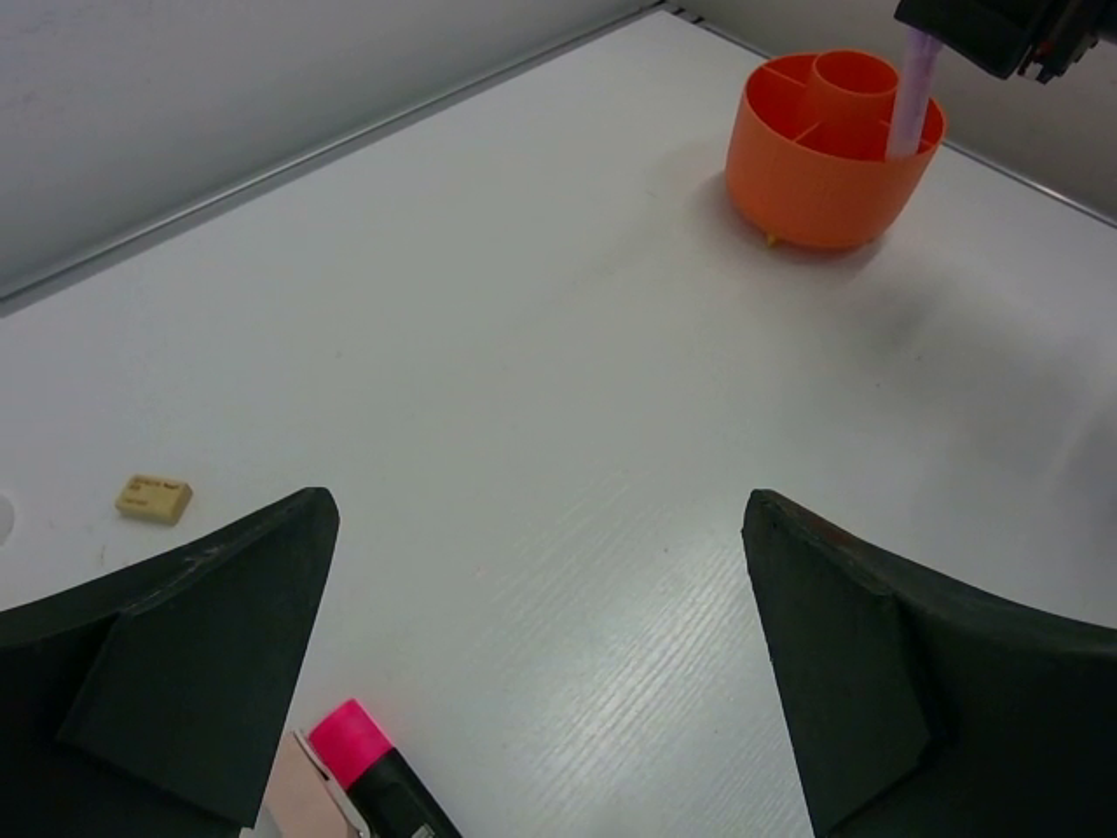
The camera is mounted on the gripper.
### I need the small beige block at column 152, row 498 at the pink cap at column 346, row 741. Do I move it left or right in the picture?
Right

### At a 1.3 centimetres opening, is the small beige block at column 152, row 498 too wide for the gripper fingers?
Yes

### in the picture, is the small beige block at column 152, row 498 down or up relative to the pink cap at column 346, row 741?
Up

